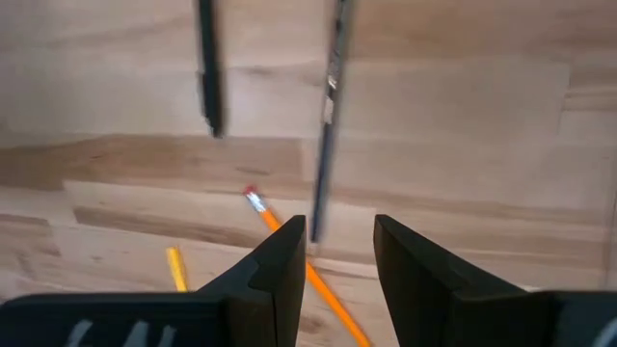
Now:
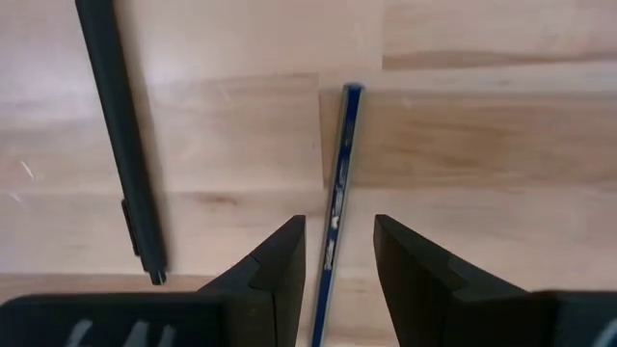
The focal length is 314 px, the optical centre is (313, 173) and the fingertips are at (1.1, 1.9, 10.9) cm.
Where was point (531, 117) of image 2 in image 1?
out of view
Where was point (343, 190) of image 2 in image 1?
[339, 60]
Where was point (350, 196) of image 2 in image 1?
[344, 65]
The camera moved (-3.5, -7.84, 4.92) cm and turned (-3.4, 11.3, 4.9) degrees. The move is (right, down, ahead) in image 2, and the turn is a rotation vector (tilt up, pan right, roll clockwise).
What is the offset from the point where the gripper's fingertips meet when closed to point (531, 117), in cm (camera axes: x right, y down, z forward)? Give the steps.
In image 1: out of view, so can't triangulate
Depth ≈ 10.6 cm
Right of the camera = (x − centre x) × depth ÷ focal length = (531 − 313) × 10.6 ÷ 314 = 7.4 cm
Down from the camera = (y − centre y) × depth ÷ focal length = (117 − 173) × 10.6 ÷ 314 = -1.9 cm
From the fingertips = (right, down, depth) − fingertips = (7.4, -1.9, 10.6) − (1.1, 1.9, 10.9) = (6.3, -3.8, -0.3) cm
Is that point where the fingertips would close? no
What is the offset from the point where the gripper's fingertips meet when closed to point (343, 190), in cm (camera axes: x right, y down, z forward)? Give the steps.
In image 1: (339, 60)
Lens distortion: small
With the camera's turn undone = (339, 60) rotated by (3.4, -11.3, -4.9) degrees = (266, 38)
Parallax in y = 38 − 190 = -152 px
Pixels from centre = 38 − 173 = -135 px
Depth = (focal length × move down − pixels from centre × move ahead) ÷ parallax = (314 × (-7.84) − (-135) × 4.92) ÷ (-152) = (-2461.76 − (-664.2)) ÷ (-152) = -1797.56 ÷ (-152) = 11.8 cm
Right of the camera = (x − centre x) × depth ÷ focal length = (343 − 313) × 11.8 ÷ 314 = 1.1 cm
Down from the camera = (y − centre y) × depth ÷ focal length = (190 − 173) × 11.8 ÷ 314 = 0.6 cm
From the fingertips = (right, down, depth) − fingertips = (1.1, 0.6, 11.8) − (1.1, 1.9, 10.9) = (0.0, -1.3, 0.9) cm
Is that point where the fingertips would close? maybe
